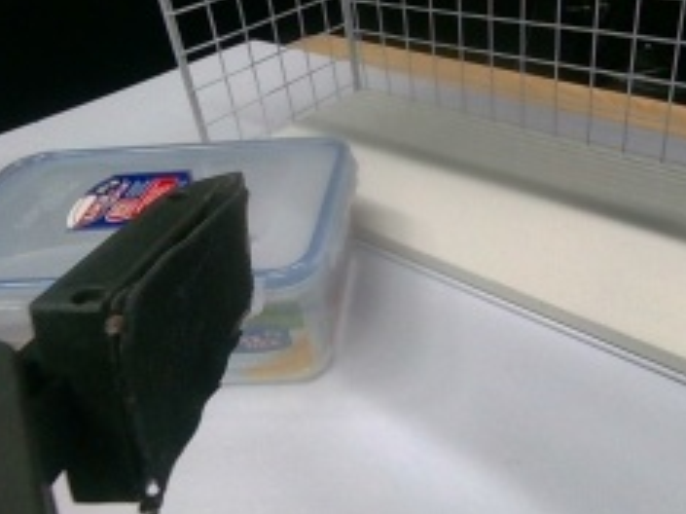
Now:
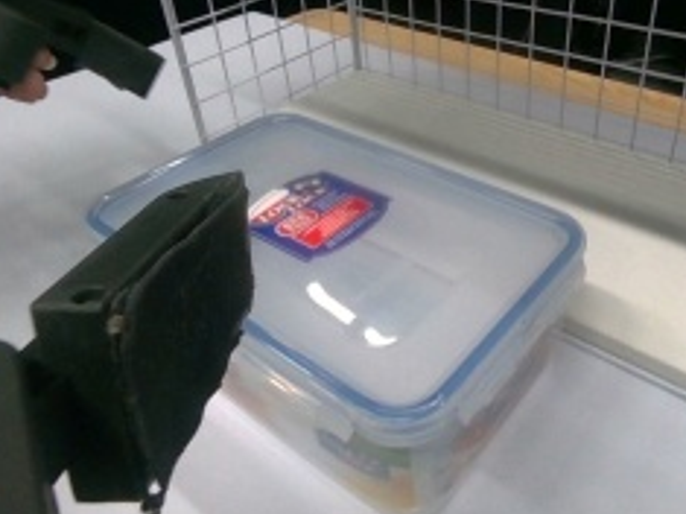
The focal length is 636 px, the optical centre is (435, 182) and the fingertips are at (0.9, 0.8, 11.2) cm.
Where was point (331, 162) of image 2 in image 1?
[330, 173]
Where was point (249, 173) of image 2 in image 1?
[248, 178]
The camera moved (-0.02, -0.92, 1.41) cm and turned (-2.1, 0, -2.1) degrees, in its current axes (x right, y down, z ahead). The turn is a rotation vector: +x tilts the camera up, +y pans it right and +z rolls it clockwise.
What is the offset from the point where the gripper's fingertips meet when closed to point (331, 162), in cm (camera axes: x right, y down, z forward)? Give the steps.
Same point in image 1: (330, 173)
Lens distortion: small, but there's too little parallax to triangulate reliably
Depth ≈ 30.4 cm
Right of the camera = (x − centre x) × depth ÷ focal length = (331 − 435) × 30.4 ÷ 636 = -5.0 cm
Down from the camera = (y − centre y) × depth ÷ focal length = (162 − 182) × 30.4 ÷ 636 = -1.0 cm
Offset = (right, down, depth) − fingertips = (-5.0, -1.0, 30.4) − (0.9, 0.8, 11.2) = (-5.9, -1.8, 19.2) cm
Between the fingers? no
